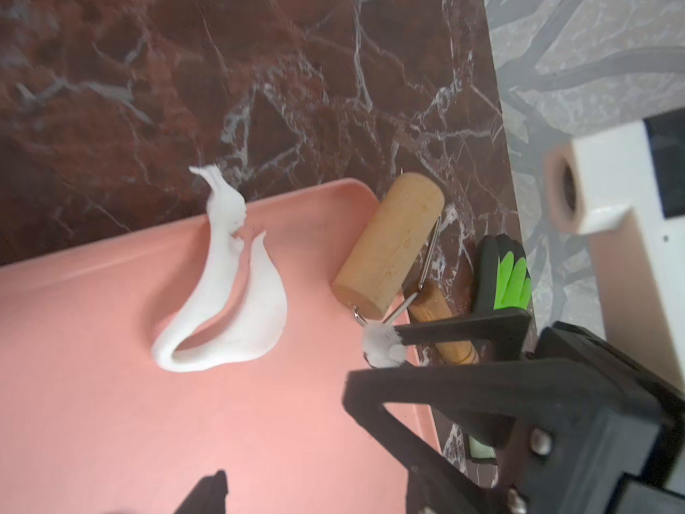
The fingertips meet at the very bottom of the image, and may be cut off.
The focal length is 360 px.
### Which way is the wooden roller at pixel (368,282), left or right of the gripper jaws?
The answer is right.

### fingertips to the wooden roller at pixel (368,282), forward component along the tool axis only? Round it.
I'd say 0.14 meters.

